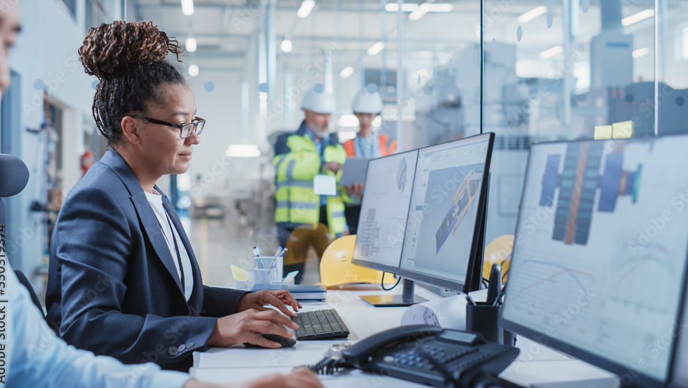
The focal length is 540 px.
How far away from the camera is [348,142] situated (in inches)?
189

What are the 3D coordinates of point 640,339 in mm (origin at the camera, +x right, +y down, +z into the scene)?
(383, 188, 701)

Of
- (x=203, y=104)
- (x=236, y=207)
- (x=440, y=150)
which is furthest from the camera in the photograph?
(x=236, y=207)

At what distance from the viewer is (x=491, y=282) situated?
112 cm

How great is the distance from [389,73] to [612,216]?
20.1 ft

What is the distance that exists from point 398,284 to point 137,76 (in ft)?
4.05

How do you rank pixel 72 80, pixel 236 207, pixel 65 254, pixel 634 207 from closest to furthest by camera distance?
pixel 634 207 → pixel 65 254 → pixel 72 80 → pixel 236 207

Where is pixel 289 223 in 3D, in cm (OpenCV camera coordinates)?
(-44, 23, 433)

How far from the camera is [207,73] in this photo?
8271 millimetres

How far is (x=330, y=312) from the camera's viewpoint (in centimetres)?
153

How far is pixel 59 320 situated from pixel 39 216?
4642 millimetres

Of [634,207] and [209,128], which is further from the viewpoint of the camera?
[209,128]

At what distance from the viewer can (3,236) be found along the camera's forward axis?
1.24m

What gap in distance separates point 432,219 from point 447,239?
0.11 metres

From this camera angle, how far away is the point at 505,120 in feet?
14.9

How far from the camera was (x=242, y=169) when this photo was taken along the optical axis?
705 cm

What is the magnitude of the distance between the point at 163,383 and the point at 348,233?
3.41 m

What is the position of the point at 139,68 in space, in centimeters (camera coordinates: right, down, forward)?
(-54, -33, 144)

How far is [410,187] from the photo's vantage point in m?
1.64

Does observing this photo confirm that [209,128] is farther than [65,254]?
Yes

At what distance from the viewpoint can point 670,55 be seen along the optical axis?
24.4 feet

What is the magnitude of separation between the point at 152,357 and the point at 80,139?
6.43 m

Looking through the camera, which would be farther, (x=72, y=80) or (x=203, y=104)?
(x=72, y=80)
